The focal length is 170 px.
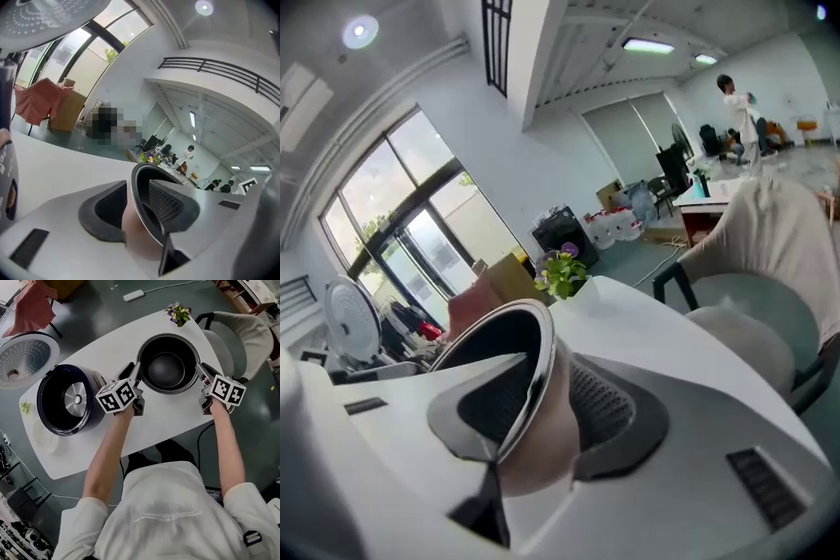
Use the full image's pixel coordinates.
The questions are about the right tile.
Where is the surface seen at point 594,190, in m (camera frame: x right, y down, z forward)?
(0.660, -1.656, 2.821)

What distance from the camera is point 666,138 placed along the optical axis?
295.6cm

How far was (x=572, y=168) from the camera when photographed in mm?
2607

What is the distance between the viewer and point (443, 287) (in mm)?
2779

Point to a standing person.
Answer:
(735, 102)

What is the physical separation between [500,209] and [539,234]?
1112 millimetres

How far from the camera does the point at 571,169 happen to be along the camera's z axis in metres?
2.61

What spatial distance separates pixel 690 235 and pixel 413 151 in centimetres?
442.0

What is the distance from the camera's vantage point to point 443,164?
7.207 ft

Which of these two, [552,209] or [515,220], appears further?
[515,220]

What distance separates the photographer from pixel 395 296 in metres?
2.46

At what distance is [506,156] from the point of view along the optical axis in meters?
2.26

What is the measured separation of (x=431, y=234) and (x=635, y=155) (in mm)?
4439

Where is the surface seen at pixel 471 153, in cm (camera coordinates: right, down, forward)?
(-143.5, -209.5, 208.6)

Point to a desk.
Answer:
(713,190)

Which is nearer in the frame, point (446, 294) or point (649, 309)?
point (649, 309)

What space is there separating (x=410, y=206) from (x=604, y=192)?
363.9 centimetres

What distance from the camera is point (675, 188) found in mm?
2674
